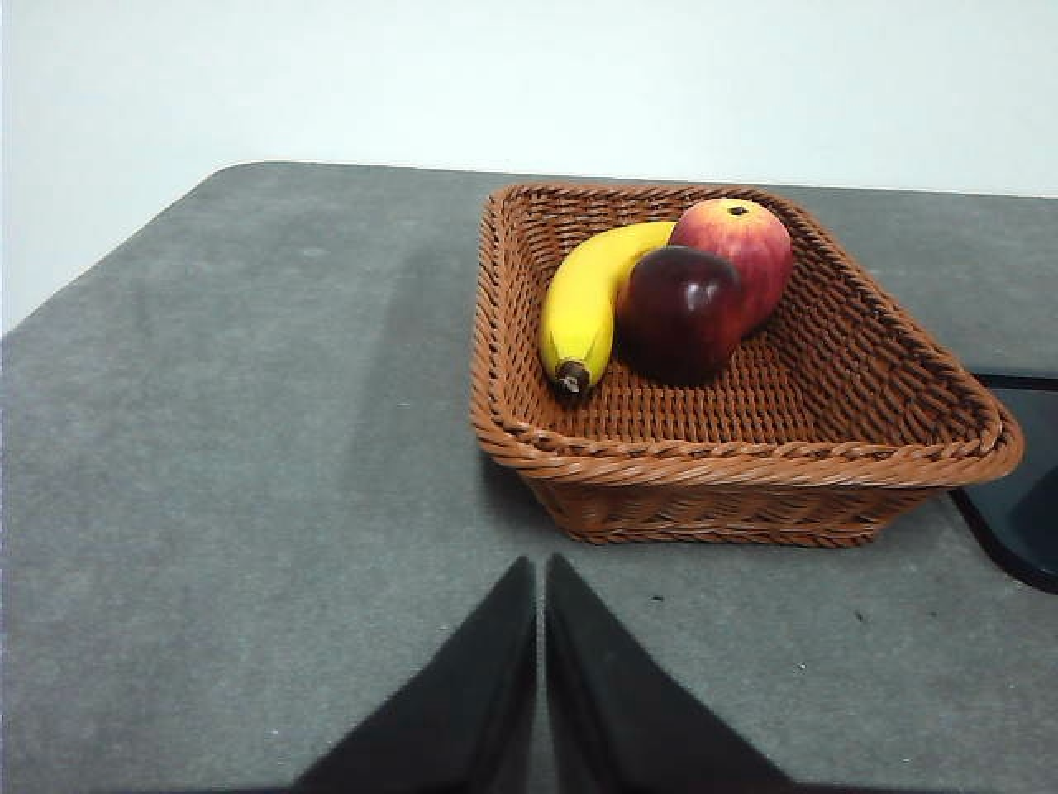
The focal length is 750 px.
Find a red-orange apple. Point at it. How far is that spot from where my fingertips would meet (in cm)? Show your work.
Where the fingertips would meet: at (547, 578), depth ≈ 12.3 cm
Red-orange apple: at (736, 230), depth ≈ 39.3 cm
Forward = object depth - fingertip depth = 39.3 - 12.3 = 27.0 cm
Right of the fingertips ≈ 10.1 cm
Down from the fingertips ≈ -11.7 cm
Total distance = √(forward² + right² + down²) = √(27.0² + 10.1² + (-11.7)²) = 31.1 cm
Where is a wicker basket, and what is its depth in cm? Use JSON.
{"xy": [838, 417], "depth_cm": 35.1}
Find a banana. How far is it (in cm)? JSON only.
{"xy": [592, 272], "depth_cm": 39.7}
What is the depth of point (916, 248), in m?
0.60
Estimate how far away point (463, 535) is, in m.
0.30
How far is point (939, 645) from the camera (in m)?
0.27
